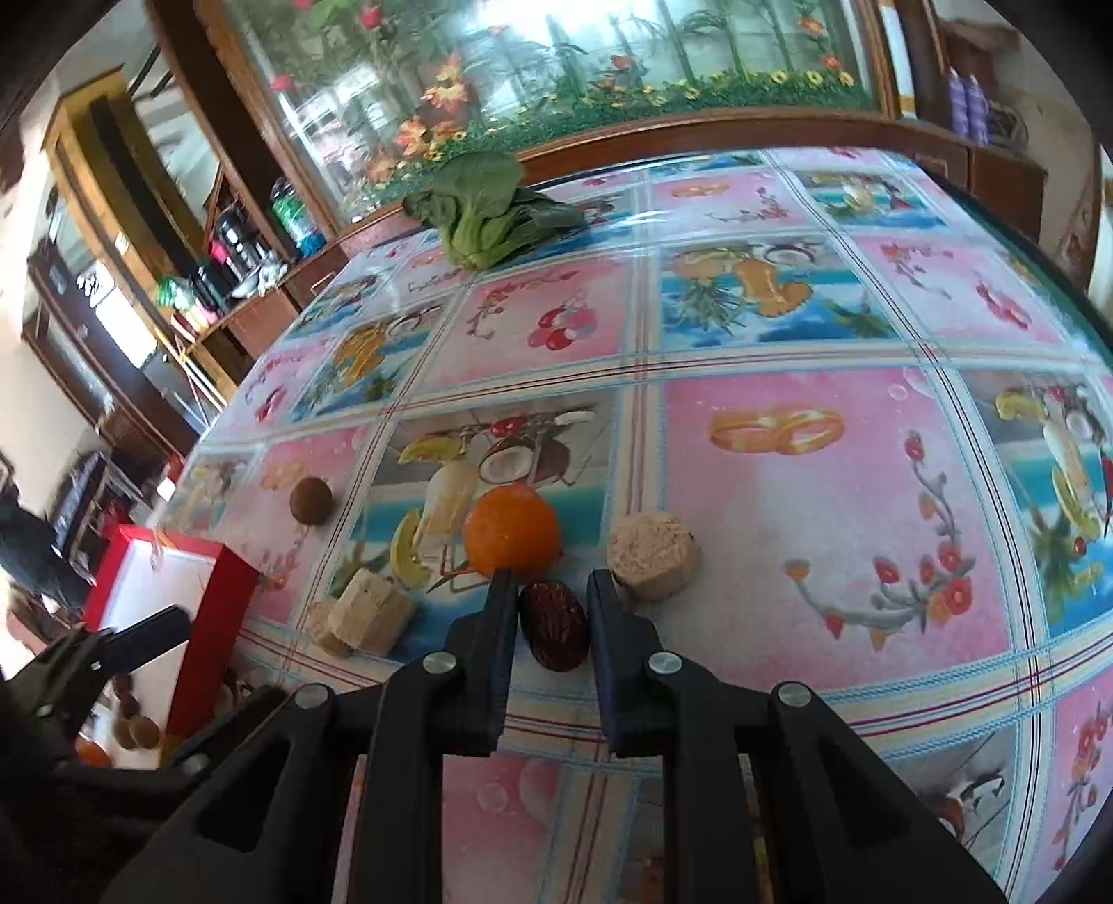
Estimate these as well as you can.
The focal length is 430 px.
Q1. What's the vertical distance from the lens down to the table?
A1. about 4.9 inches

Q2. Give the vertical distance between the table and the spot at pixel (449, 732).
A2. about 2.2 inches

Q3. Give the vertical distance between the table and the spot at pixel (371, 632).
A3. about 0.6 inches

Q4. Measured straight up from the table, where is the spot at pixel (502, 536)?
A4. about 0.9 inches

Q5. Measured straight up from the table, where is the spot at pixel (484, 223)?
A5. about 1.5 inches

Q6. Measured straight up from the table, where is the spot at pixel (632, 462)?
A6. about 0.0 inches

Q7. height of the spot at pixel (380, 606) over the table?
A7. about 0.7 inches

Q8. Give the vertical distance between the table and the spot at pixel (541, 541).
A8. about 0.7 inches

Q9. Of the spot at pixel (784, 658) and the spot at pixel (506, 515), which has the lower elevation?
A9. the spot at pixel (784, 658)

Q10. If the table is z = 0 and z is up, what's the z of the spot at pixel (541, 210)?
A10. about 1.3 inches

